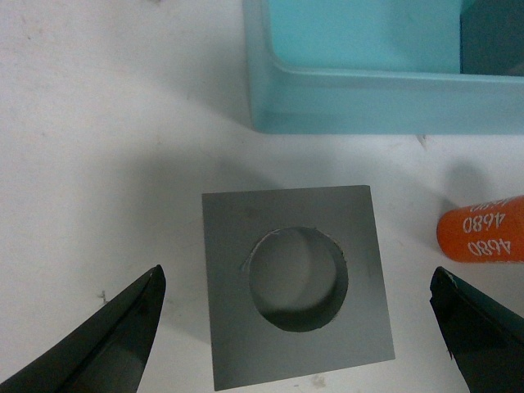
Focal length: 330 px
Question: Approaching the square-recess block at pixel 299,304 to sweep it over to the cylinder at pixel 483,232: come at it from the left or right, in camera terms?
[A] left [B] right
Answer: A

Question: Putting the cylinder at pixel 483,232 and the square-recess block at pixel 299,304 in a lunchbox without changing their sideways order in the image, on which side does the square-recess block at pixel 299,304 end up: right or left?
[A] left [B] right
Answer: A

